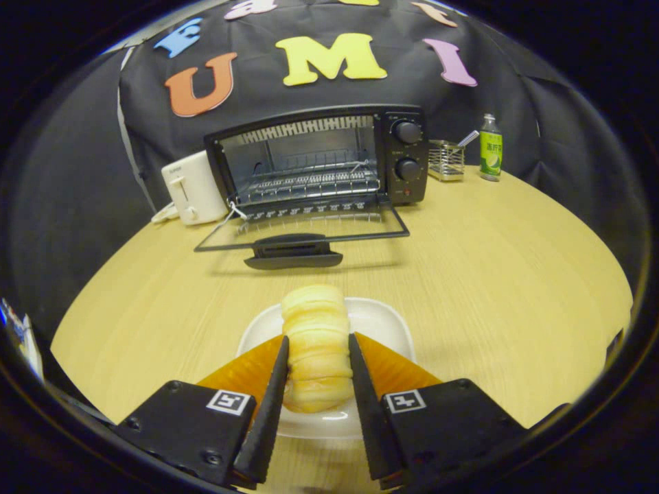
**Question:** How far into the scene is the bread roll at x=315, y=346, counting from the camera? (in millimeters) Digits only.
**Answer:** 120

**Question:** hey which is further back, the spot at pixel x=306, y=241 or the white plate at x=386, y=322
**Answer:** spot at pixel x=306, y=241

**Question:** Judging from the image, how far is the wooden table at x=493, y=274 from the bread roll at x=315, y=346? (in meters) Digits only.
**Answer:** 0.201

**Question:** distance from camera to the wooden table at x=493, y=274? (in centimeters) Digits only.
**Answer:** 19.2

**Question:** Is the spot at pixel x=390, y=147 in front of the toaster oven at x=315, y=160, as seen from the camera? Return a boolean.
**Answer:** true

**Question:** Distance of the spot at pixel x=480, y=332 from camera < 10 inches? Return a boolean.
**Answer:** true

